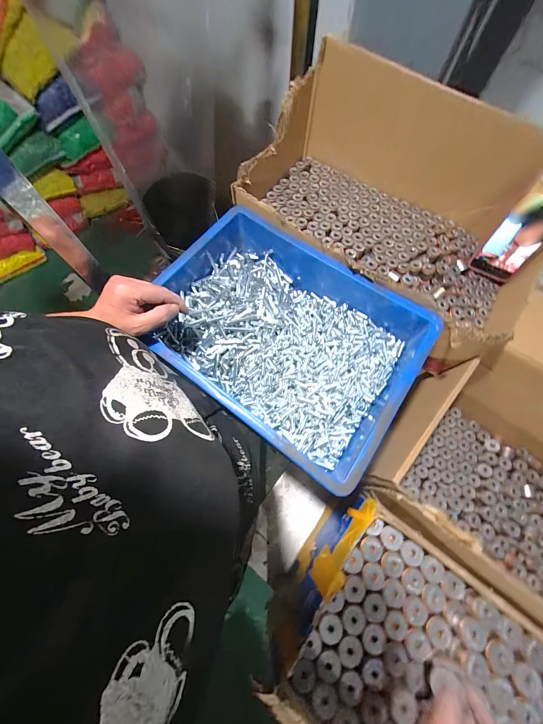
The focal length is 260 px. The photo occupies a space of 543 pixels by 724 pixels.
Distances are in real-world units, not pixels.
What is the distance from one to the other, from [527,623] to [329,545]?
0.279m

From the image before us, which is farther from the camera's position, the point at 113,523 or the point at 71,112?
the point at 71,112

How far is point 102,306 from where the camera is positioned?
0.314 metres

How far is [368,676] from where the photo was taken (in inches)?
14.44

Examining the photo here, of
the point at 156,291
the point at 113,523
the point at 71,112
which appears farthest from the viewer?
the point at 71,112

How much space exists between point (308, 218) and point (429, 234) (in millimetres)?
238

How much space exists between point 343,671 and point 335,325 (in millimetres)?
506

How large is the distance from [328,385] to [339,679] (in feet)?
1.319

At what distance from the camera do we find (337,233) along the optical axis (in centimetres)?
51.1

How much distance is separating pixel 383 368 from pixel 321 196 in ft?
1.276

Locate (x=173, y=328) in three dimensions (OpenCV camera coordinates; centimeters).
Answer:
(-17.7, -5.9, 46.7)

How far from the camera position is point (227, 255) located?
0.510m

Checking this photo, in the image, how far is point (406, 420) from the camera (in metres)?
0.534

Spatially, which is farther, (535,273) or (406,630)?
(535,273)

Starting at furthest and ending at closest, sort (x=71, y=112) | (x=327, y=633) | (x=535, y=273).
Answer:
1. (x=71, y=112)
2. (x=535, y=273)
3. (x=327, y=633)

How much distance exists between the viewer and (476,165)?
0.605 meters

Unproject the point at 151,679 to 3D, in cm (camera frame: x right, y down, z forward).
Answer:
(-6.1, 16.0, 13.1)

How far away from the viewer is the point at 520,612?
0.370 metres

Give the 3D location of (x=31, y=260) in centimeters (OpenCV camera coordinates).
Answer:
(-135.4, -57.1, 146.7)

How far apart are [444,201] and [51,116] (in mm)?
1716

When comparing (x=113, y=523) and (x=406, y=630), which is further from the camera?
(x=406, y=630)

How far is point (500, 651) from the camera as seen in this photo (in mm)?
362

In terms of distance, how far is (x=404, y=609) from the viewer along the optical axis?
39.2 centimetres
